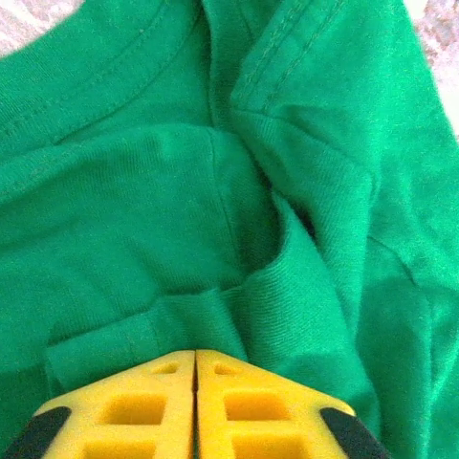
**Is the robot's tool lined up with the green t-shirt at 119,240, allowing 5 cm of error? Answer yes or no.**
yes

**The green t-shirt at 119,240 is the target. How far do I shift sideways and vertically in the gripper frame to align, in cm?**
Left by 1.9 cm; up by 3.0 cm.

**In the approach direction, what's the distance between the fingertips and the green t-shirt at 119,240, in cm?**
Approx. 1.2 cm.

